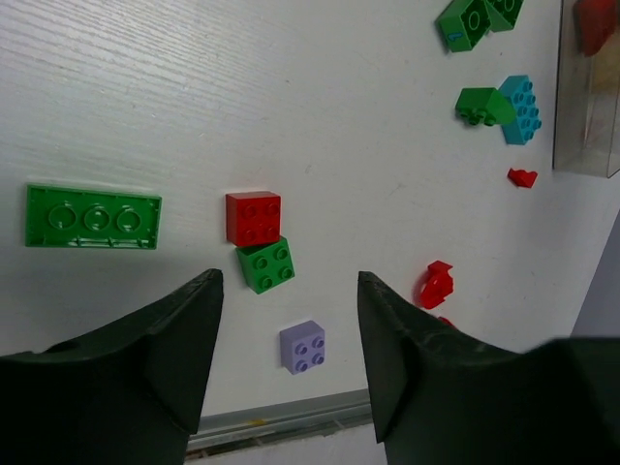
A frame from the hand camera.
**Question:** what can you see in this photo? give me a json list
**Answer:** ["green bricks", "red brick", "pale purple brick", "blue brick", "small red pieces", "clear container", "black gripper fingers", "metallic bar"]

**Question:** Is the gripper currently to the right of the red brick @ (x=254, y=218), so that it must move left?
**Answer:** yep

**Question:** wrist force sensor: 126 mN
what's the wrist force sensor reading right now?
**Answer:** 126 mN

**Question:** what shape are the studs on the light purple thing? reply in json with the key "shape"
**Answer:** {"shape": "round"}

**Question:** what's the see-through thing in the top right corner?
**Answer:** a clear plastic container

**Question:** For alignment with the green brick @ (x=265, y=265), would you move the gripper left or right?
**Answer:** left

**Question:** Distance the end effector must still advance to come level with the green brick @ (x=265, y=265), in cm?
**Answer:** 6.6 cm

